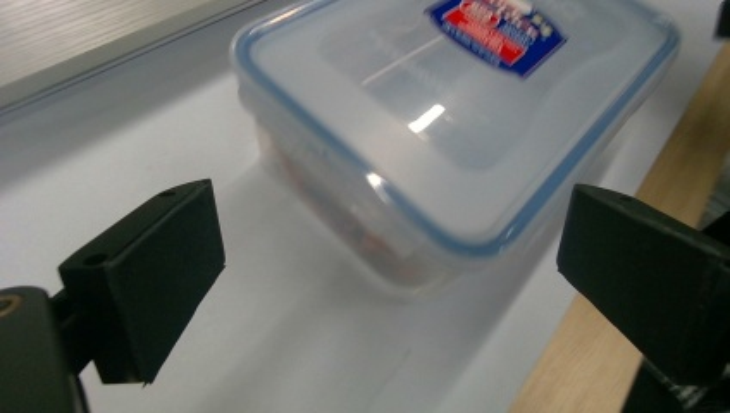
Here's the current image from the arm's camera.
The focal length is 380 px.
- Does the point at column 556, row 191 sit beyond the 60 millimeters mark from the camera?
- yes
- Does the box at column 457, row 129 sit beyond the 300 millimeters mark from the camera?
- no
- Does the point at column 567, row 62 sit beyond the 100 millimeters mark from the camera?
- yes
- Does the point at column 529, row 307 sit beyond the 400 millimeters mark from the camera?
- no
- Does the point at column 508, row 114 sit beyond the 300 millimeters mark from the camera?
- no
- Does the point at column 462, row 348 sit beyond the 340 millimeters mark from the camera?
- no
